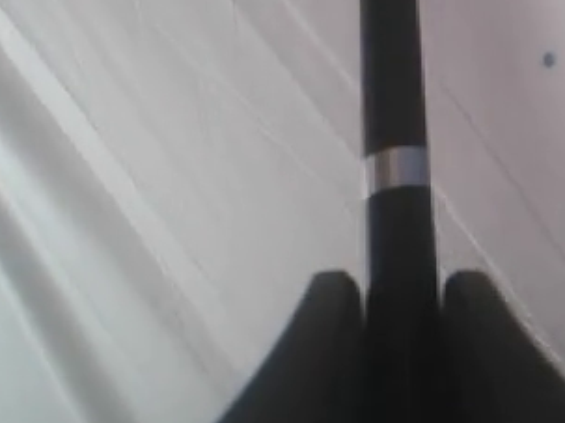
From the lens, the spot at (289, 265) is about 74 cm away.
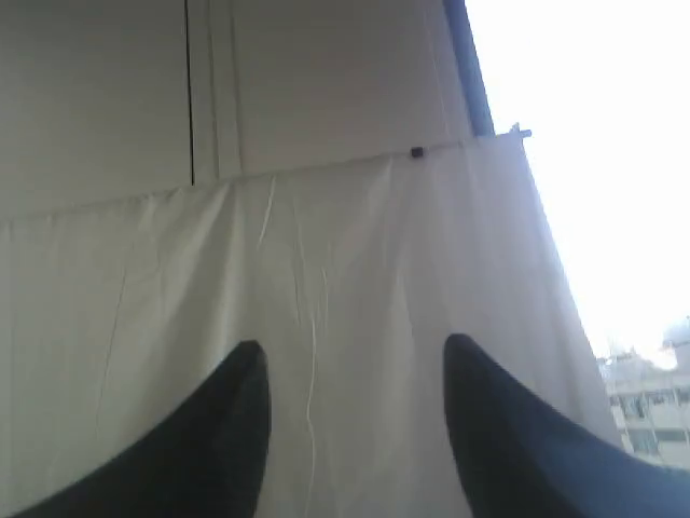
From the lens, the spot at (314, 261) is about 100 cm away.
